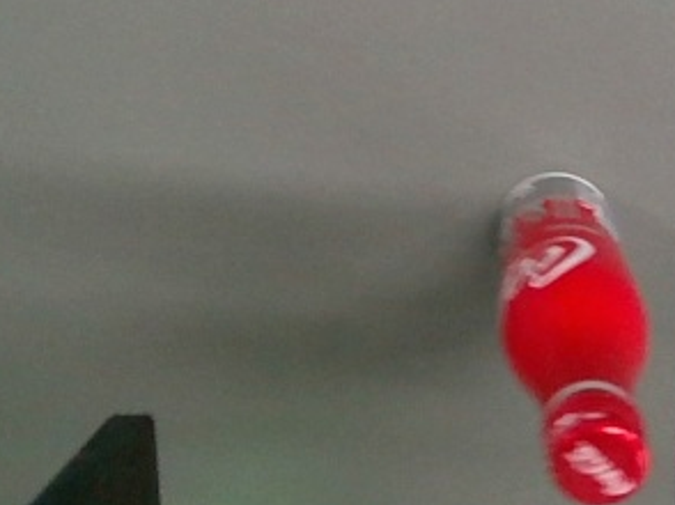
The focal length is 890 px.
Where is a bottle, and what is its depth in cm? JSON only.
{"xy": [577, 333], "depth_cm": 26.9}
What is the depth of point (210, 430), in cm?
44.7
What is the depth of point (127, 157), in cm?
41.1
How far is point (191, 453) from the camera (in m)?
0.45
